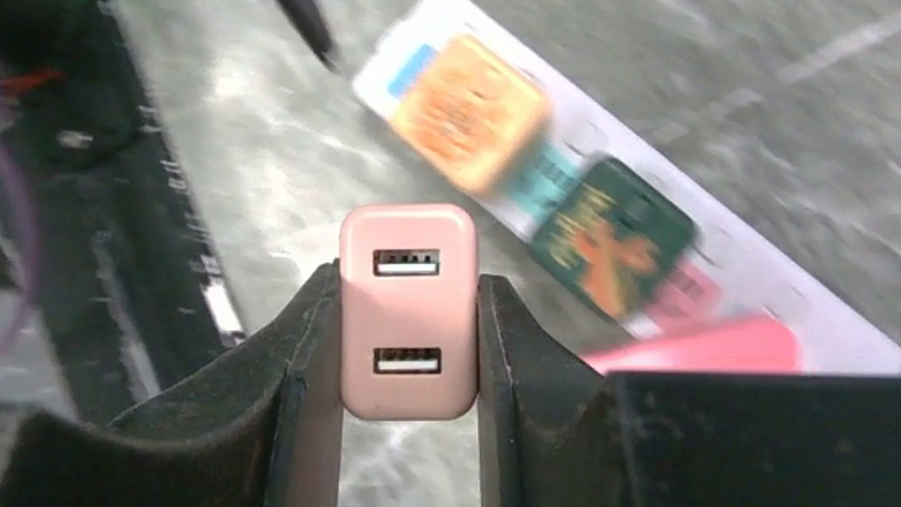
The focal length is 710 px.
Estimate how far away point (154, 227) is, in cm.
42.8
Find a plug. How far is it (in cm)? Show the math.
Location: (409, 245)
Endpoints: (409, 206), (409, 418)
Span in the image = 418 - 206 = 212 px
Actual span: about 3.9 cm
Distance from the camera = focal length * actual span / span in the image = 710 * 3.9 / 212 = 13.1 cm
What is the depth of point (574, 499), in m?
0.05
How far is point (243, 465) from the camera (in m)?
0.06
